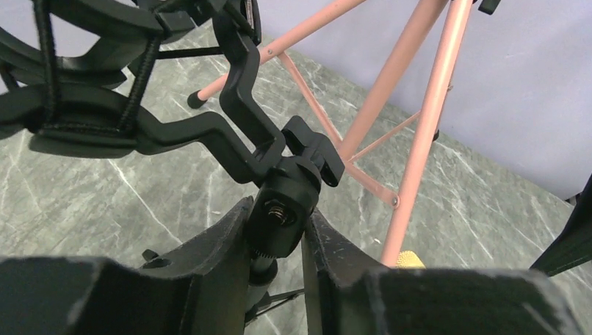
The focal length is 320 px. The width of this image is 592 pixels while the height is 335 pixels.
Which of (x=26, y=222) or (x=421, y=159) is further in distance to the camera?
(x=26, y=222)

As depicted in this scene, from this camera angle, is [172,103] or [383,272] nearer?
[383,272]

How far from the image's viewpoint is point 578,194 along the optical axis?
21.24 inches

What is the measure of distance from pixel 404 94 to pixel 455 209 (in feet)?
0.725

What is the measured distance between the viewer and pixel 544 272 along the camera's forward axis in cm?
16.3

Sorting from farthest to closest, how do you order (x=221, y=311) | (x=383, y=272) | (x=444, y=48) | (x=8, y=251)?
(x=8, y=251), (x=444, y=48), (x=221, y=311), (x=383, y=272)

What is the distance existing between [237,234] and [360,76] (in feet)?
1.734

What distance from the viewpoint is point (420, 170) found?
23.2 centimetres

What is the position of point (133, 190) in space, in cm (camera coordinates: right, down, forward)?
(-17.2, 2.5, 33.1)

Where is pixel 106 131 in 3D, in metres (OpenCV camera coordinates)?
(-0.047, -0.009, 0.078)

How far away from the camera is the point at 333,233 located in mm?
103

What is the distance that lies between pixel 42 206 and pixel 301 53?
0.467 metres

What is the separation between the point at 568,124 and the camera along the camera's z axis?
0.472m

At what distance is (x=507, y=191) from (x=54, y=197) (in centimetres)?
58.7

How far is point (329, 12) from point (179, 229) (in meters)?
0.248

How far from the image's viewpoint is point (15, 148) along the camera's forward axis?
325mm

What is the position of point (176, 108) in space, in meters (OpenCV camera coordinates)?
(-0.157, -0.077, 0.414)

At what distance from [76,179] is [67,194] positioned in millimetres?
18

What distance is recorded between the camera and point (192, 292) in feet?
0.178

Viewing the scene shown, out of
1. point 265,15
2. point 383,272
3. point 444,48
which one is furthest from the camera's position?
point 265,15

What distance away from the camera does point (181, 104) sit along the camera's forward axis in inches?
16.53

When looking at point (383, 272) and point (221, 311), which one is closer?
point (383, 272)

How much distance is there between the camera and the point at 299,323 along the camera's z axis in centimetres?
29.4
